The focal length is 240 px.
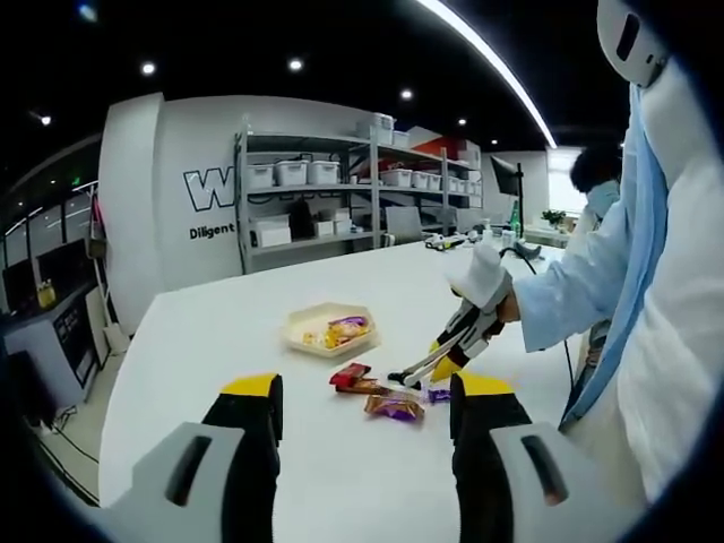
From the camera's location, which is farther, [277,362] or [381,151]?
[381,151]

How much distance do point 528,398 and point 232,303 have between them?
83.7 cm

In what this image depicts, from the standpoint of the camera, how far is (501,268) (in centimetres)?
28.0

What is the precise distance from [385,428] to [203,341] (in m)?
0.473

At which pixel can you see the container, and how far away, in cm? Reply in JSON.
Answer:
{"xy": [296, 320], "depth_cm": 56.1}

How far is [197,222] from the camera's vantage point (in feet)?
6.909

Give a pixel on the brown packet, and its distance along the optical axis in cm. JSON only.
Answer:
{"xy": [396, 407], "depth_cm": 29.1}

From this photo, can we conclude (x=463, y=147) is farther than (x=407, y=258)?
Yes

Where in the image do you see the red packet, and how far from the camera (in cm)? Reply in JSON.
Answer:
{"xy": [351, 377], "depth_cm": 33.9}

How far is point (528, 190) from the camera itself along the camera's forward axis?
4412 mm

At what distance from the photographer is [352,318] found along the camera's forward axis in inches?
21.93

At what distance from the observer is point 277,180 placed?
2.148 metres

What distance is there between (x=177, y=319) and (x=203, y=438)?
0.764 meters

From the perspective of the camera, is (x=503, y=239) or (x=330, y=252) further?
(x=330, y=252)

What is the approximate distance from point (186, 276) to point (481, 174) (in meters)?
5.622

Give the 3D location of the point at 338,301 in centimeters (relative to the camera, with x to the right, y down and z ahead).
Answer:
(-8.6, 9.1, 72.2)

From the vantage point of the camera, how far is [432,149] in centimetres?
421.5

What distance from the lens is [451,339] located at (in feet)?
1.119

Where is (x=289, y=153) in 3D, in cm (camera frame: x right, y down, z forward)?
(-97.3, -147.6, 261.8)

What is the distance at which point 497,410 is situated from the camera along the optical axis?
0.226ft
